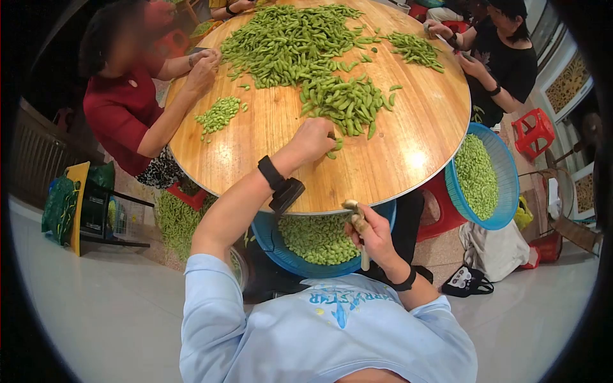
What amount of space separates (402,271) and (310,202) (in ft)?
0.750

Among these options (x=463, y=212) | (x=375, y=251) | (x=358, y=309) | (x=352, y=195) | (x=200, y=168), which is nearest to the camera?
(x=358, y=309)

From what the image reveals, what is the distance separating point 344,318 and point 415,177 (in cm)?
32.2

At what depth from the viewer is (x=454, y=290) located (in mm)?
795

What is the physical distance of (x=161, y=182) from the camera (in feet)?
2.319

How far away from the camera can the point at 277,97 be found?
486 millimetres

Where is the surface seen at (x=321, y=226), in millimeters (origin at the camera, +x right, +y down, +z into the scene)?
(34, 125, 581)

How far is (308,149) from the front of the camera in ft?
1.066

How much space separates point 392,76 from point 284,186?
17.76 inches

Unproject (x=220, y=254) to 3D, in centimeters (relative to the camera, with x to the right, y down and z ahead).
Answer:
(-13.8, 10.8, 26.9)

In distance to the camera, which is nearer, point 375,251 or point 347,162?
point 375,251

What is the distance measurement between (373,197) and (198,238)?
1.101 ft

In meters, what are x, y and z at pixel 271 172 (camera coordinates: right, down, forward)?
(-0.063, -0.021, 0.321)

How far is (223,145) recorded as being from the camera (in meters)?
0.459

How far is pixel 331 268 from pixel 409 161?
1.131ft

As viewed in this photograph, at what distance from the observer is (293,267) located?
18.97 inches

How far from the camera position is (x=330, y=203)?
0.395 metres

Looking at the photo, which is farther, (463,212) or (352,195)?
(463,212)

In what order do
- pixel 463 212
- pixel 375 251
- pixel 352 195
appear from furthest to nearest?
pixel 463 212, pixel 352 195, pixel 375 251

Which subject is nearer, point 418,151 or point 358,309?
point 358,309

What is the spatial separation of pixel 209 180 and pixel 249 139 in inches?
5.64

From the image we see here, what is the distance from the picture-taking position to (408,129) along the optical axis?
0.423 metres

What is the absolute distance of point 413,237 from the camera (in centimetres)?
54.0
